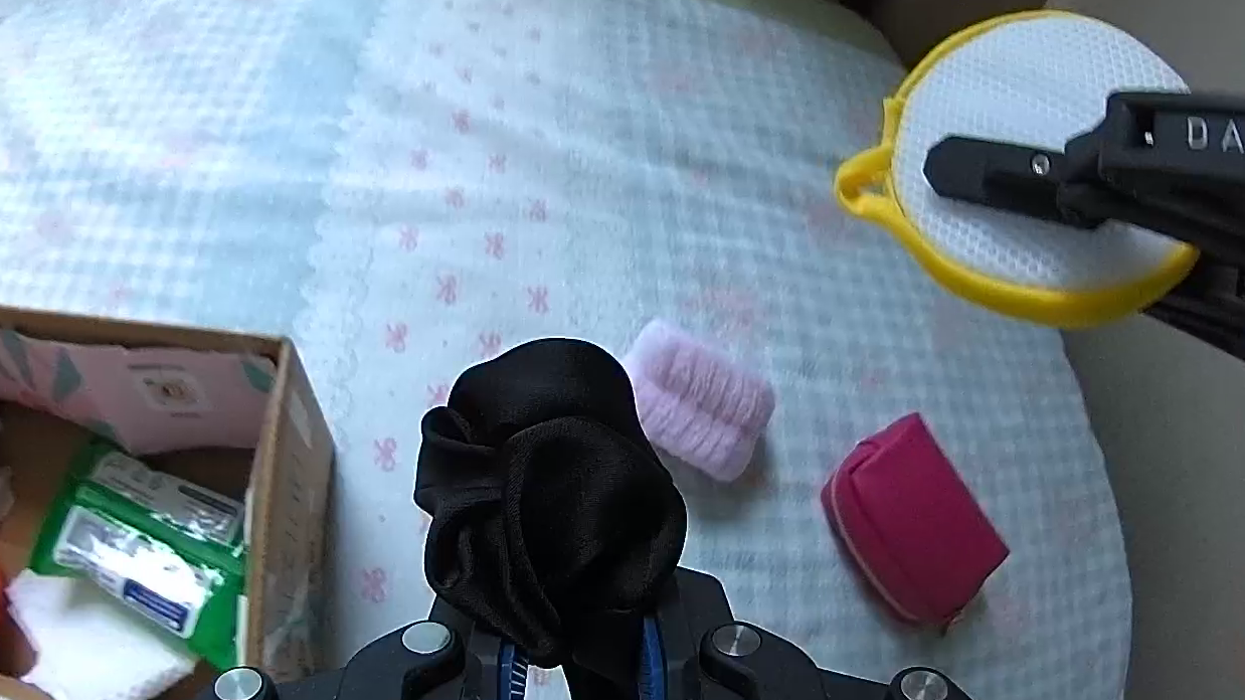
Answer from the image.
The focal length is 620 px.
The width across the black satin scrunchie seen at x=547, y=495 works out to 42 mm.
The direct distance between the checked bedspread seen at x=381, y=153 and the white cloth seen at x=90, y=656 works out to 320 mm.
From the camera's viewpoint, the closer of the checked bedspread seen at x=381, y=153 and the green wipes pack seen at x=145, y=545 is the green wipes pack.
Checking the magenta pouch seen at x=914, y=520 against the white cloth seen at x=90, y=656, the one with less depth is the white cloth.
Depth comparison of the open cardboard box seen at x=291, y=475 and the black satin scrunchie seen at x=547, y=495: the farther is the open cardboard box.
